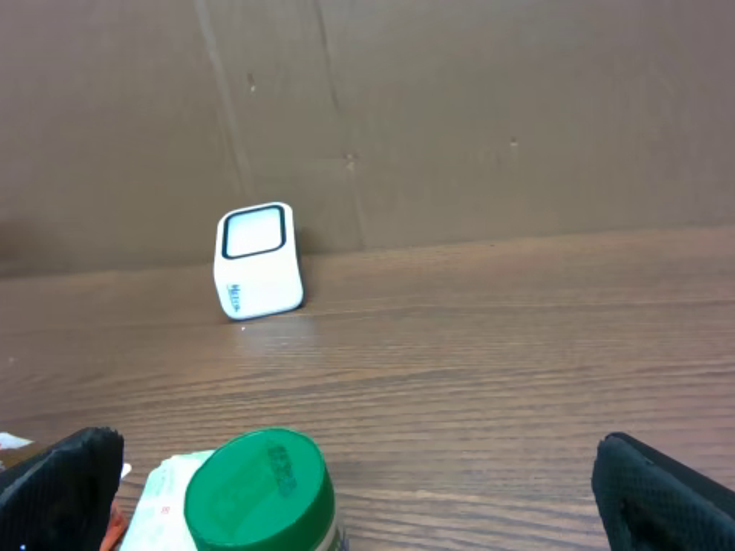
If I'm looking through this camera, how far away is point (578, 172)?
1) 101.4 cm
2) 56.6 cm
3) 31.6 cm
2)
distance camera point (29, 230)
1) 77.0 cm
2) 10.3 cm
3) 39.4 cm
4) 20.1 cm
1)
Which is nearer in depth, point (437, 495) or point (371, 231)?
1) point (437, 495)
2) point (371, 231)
1)
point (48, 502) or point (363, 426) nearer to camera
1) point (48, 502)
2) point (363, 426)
1)
